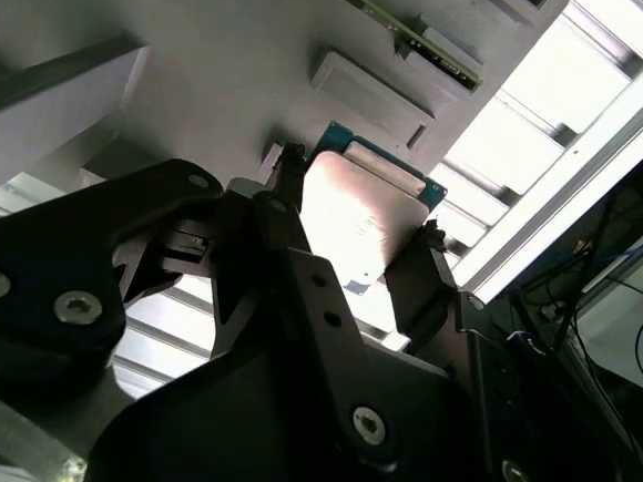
1. Depth reading at pixel (558, 283)?
120.5cm
2. What is the depth value of pixel (305, 32)?
18.7cm
3. does pixel (524, 322) exceed 50cm in distance from the camera
Yes
4. Which is more close to camera, pixel (398, 272) or pixel (427, 116)?
Pixel (398, 272)
5. How far away does pixel (405, 205) sit from the point where this was shot?
14.1cm
6. Tell me the distance from the viewpoint to pixel (81, 52).
16.0cm
7. Determine the distance from pixel (558, 283) to pixel (524, 322).
18.0cm
